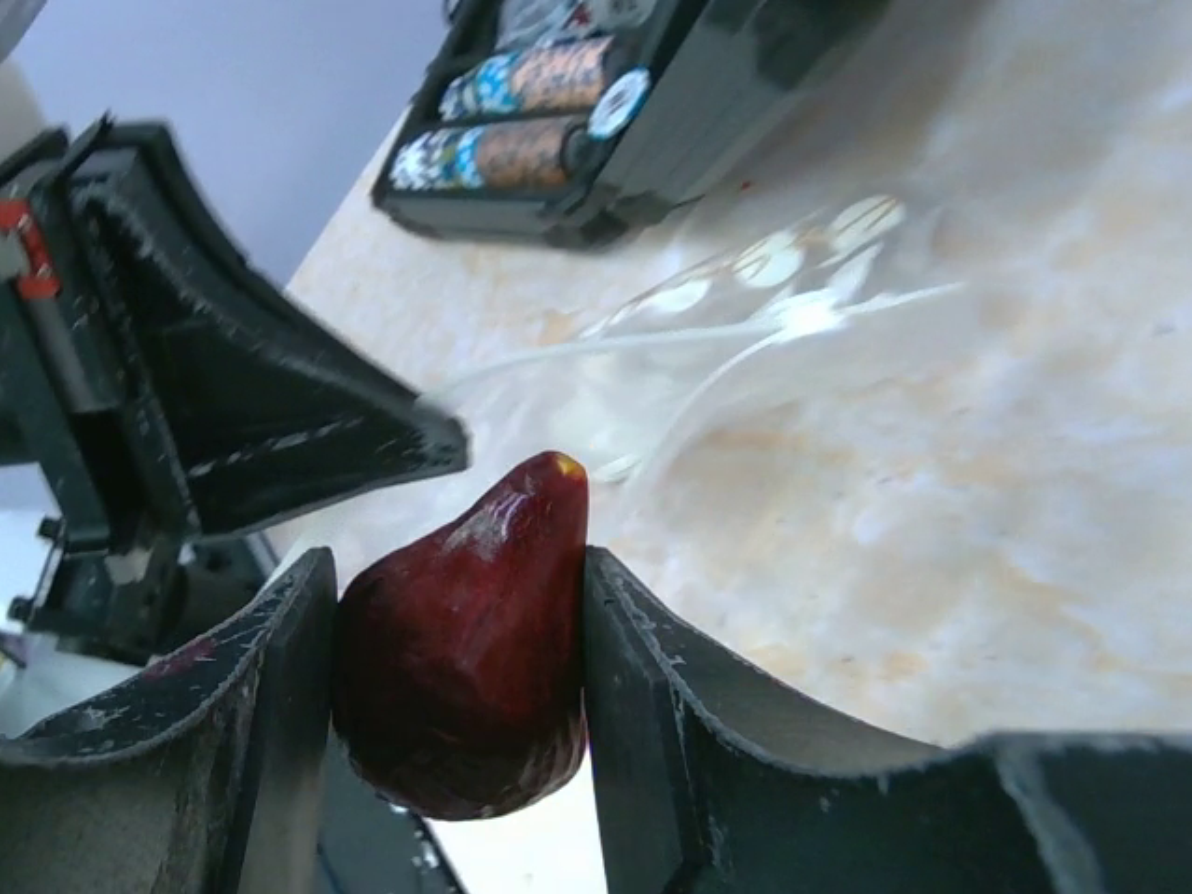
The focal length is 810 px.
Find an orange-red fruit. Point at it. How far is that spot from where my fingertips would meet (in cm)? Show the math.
Where the fingertips would meet: at (463, 565), depth ≈ 14.9 cm
Orange-red fruit: at (459, 633), depth ≈ 12.5 cm
Ahead = object depth - fingertip depth = 12.5 - 14.9 = -2.4 cm
Right of the fingertips ≈ 0.0 cm
Down from the fingertips ≈ 0.7 cm
Distance = sqrt(ahead^2 + right^2 + down^2) = sqrt((-2.4)^2 + 0.0^2 + 0.7^2) = 2.5 cm
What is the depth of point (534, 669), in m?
0.126
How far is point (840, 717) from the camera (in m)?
0.078
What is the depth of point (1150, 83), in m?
0.314
